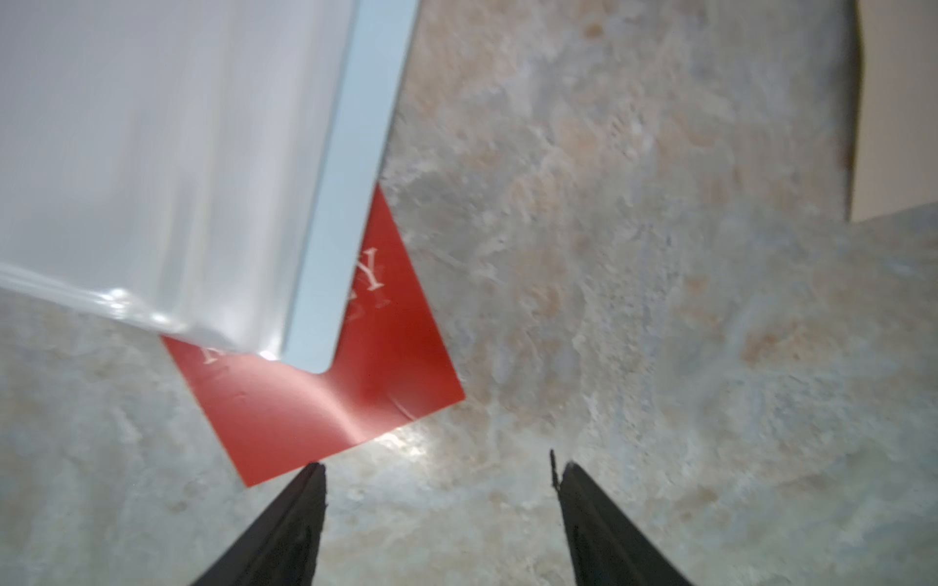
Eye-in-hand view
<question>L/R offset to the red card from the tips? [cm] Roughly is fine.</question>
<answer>left by 6</answer>
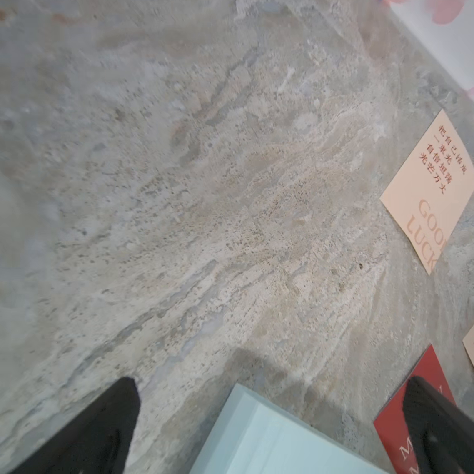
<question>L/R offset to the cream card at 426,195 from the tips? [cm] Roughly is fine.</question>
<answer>right by 15</answer>
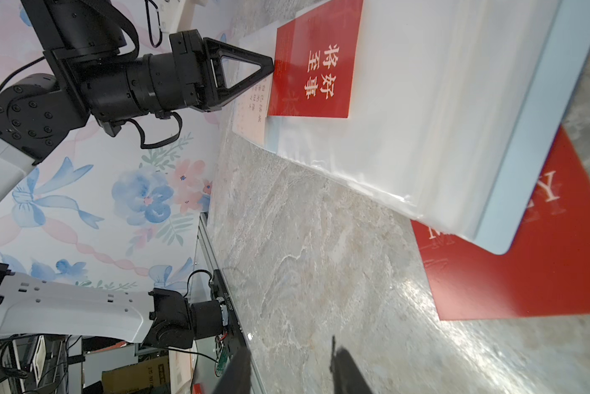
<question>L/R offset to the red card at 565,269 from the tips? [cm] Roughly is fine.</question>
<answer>right by 13</answer>
